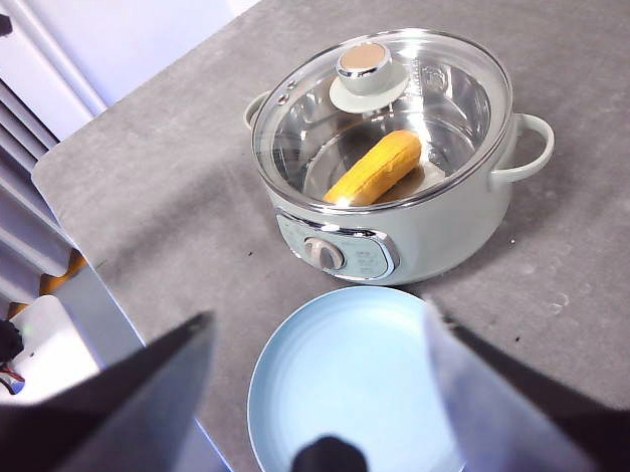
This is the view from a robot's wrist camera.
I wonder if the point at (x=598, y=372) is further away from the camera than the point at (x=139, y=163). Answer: Nope
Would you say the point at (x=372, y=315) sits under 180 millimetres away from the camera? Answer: Nope
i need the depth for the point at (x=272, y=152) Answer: 447 millimetres
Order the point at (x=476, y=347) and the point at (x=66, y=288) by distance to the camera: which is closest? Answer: The point at (x=476, y=347)
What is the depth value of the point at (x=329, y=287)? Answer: 482 millimetres
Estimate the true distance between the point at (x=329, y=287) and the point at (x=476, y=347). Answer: 379 millimetres
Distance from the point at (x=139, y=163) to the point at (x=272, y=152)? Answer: 345 millimetres
